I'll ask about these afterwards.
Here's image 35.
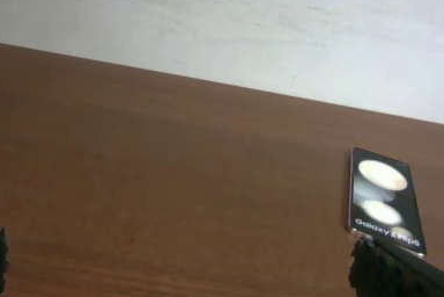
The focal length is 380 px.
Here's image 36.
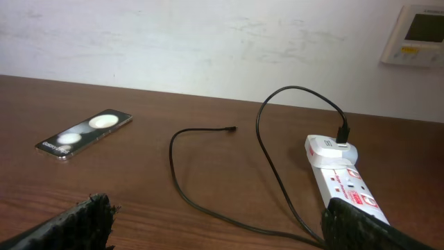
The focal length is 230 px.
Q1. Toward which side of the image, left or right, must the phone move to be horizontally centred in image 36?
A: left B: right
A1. B

